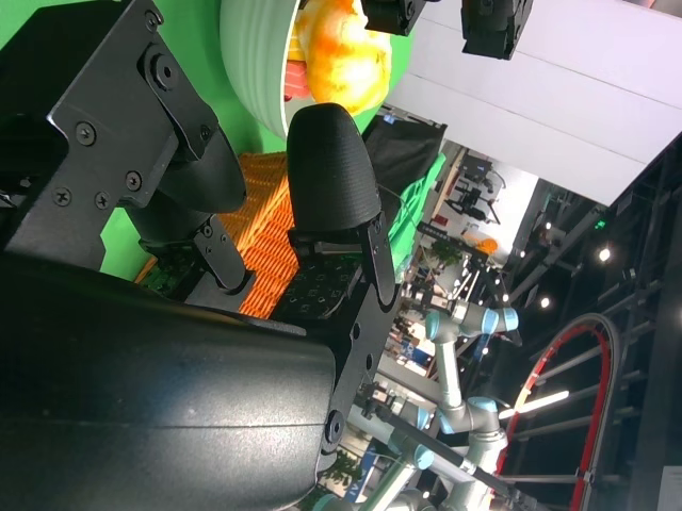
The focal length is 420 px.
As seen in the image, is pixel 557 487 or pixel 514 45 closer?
pixel 514 45

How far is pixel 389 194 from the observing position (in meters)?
1.186

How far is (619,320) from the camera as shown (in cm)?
458.4

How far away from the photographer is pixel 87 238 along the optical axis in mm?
61

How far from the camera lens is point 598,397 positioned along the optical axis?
418.1 cm

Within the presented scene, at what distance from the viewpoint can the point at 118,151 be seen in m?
0.064

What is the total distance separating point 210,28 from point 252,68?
0.077m

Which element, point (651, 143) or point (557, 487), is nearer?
point (651, 143)

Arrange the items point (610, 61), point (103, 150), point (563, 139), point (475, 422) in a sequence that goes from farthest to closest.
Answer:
1. point (563, 139)
2. point (610, 61)
3. point (475, 422)
4. point (103, 150)

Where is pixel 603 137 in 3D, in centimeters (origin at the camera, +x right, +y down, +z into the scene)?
(152.8, -69.4, 243.2)

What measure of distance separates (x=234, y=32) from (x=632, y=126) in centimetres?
266.3

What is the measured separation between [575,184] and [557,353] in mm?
3517

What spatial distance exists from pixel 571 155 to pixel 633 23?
87.1cm

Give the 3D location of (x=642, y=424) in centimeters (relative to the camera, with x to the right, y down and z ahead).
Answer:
(251.9, 145.0, 348.7)

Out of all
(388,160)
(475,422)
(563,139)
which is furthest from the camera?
(563,139)

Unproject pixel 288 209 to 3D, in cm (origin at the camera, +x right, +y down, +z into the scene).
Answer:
(-8.1, -6.3, 57.5)

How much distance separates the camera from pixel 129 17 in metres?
0.065

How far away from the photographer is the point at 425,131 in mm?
1297

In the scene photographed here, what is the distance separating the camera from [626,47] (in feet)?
6.498

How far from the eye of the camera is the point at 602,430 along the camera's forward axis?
3.857 metres

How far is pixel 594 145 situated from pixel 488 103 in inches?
26.93

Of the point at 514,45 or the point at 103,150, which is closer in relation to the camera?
the point at 103,150

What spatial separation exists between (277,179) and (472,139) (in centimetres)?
274.6
